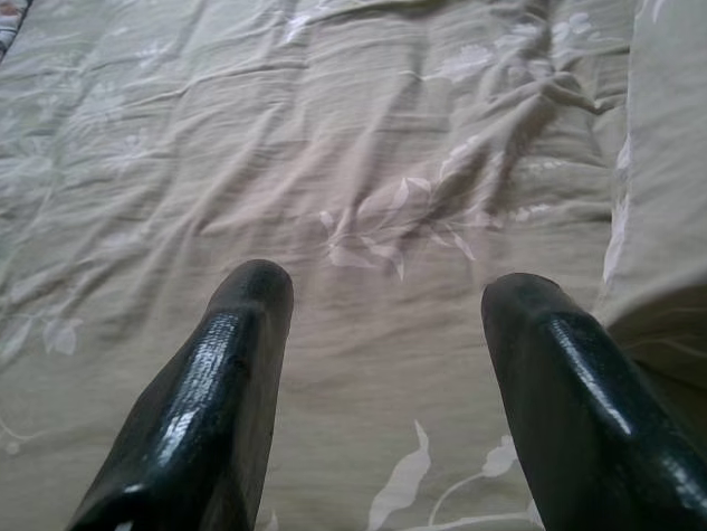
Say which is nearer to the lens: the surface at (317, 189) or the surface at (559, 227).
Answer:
the surface at (559, 227)
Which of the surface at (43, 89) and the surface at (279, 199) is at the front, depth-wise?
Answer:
the surface at (279, 199)
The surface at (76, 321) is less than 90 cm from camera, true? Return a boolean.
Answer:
true
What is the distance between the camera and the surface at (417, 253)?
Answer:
35.9 cm
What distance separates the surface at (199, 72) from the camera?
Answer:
54.1 cm
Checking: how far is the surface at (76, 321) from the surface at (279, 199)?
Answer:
19.9 cm
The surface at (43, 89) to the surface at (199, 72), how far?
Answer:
20.9 cm
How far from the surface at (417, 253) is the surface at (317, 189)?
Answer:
11.3 cm
